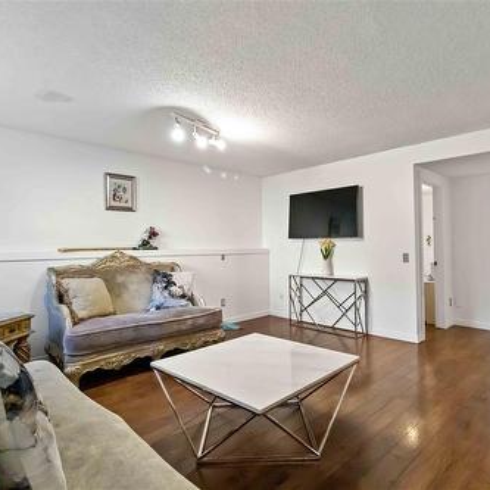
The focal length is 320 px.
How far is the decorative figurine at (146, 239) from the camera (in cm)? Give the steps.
Endpoints: (150, 226), (150, 250)
Actual size: about 29.7 cm
Size in pixels = 250 - 226 = 24 px
Distance = focal length * actual size / size in pixels = 320 * 29.7 / 24 = 396.0 cm
